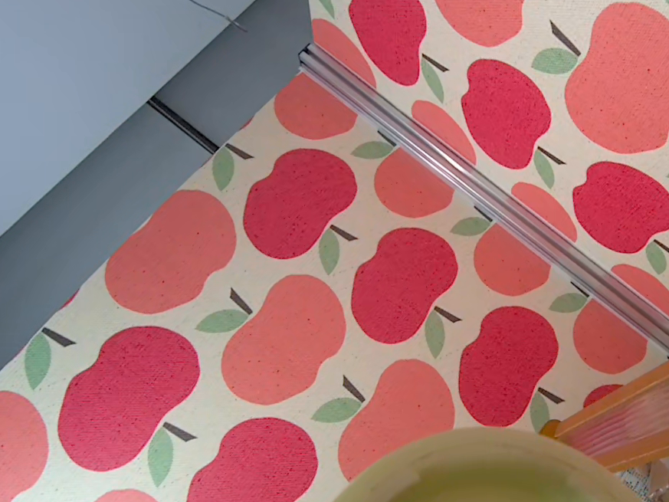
Prompt: Find the distance between the spot at pixel x=374, y=250 and the camera.
Response: Maybe 84.4 cm.

Prompt: What is the depth value of the spot at pixel x=657, y=183?
Response: Roughly 54.9 cm from the viewpoint.

Prompt: depth of the spot at pixel x=437, y=470
Response: Its depth is about 8.8 cm.

Prompt: When you look at this photo, can you tell me which of the two, the spot at pixel x=624, y=207 or the spot at pixel x=580, y=65, is positioned farther away from the camera that took it?
Response: My answer is the spot at pixel x=624, y=207.

Prompt: how far is the spot at pixel x=374, y=250 from the spot at pixel x=664, y=275 in real life
Response: Roughly 45.0 cm in a straight line.

Prompt: I need to know: is the spot at pixel x=664, y=275 over 40 cm from the camera? (yes/no)
Response: Yes

